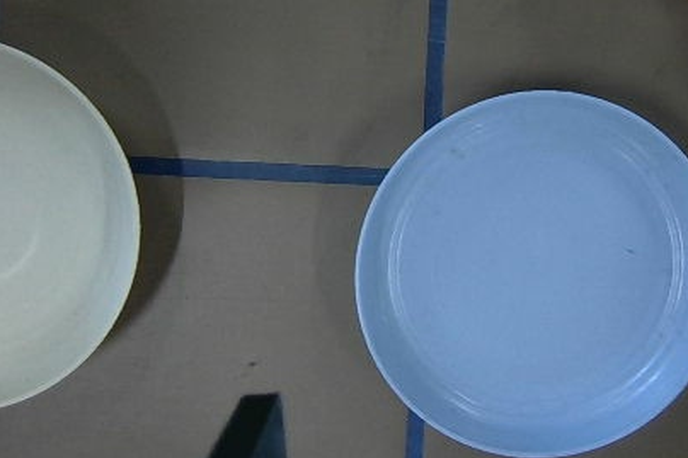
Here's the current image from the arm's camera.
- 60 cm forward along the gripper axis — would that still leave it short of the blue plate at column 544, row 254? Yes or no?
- no
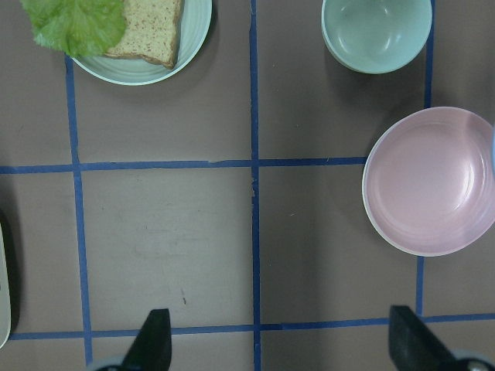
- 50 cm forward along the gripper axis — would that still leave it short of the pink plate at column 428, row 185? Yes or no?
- no
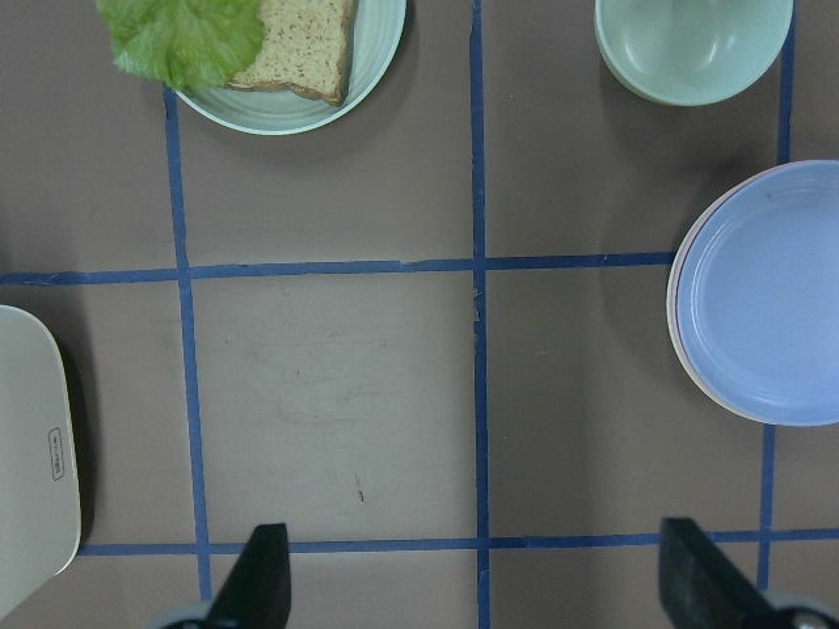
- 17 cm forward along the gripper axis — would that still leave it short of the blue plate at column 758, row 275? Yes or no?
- yes
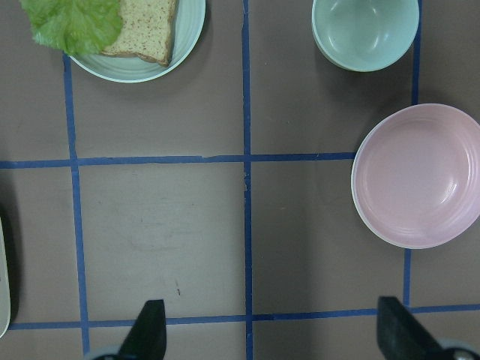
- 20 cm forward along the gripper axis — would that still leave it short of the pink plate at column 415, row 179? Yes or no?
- yes
